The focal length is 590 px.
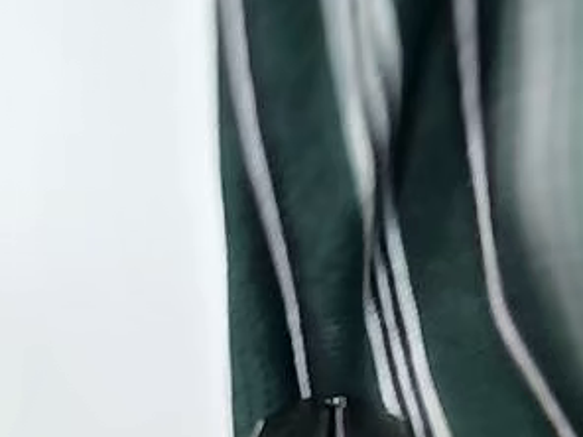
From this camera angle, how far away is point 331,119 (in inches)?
3.93

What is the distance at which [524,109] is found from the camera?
9.3 cm

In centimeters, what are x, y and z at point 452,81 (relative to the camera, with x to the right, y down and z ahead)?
(2.4, -2.0, 9.6)

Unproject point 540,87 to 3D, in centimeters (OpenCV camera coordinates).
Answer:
(3.7, -1.9, 9.3)

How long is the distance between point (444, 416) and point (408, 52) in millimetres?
55

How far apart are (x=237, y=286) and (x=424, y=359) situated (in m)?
0.033

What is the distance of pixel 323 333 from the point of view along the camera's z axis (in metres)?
0.093

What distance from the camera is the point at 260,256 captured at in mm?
99

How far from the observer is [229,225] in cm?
10.3

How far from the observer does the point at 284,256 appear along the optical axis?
0.321 feet

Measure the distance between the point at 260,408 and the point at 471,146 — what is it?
0.052 m

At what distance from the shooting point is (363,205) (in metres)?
0.095

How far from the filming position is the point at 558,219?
0.088m

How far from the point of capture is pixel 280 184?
0.330ft

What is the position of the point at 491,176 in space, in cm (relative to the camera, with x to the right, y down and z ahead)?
(3.0, -0.6, 9.1)

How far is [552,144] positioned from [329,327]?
0.042 m
